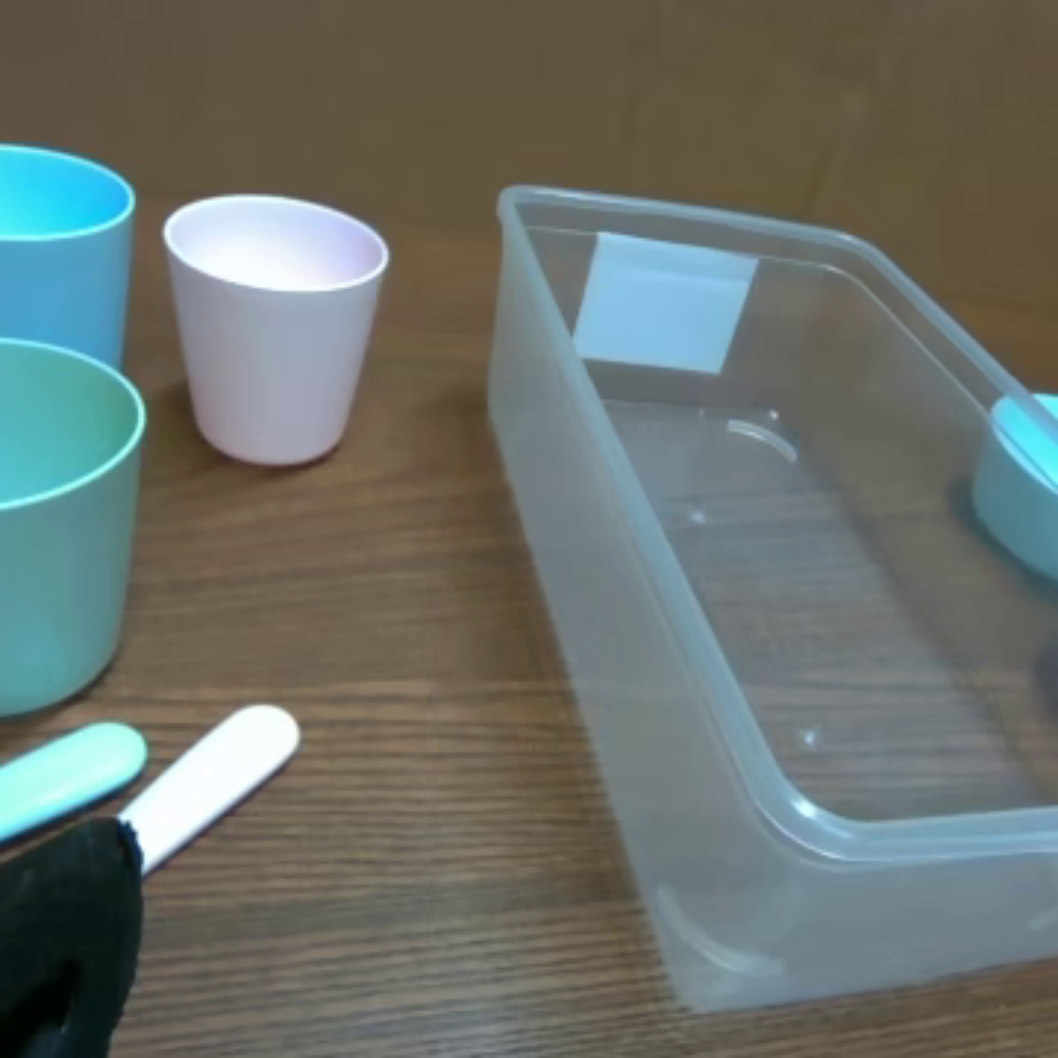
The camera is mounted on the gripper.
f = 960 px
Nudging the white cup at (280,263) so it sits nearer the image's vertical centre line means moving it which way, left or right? Right
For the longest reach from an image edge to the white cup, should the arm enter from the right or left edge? Right
